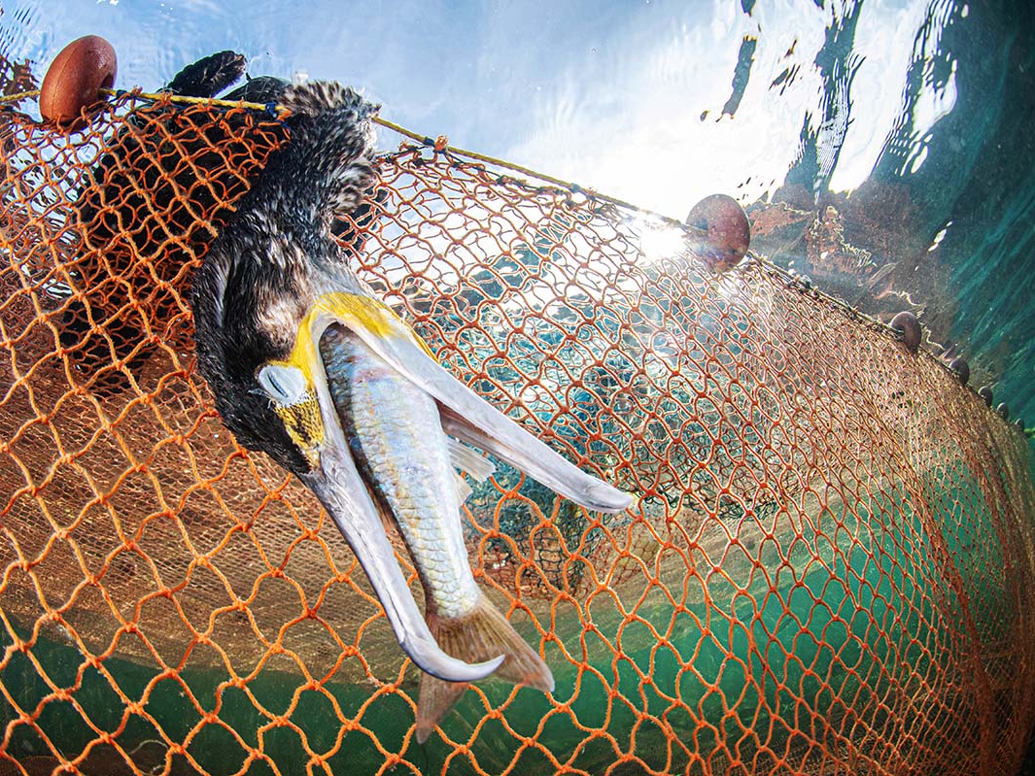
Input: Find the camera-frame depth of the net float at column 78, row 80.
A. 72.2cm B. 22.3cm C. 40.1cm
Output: C. 40.1cm
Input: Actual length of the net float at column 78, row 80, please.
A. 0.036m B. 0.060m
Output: B. 0.060m
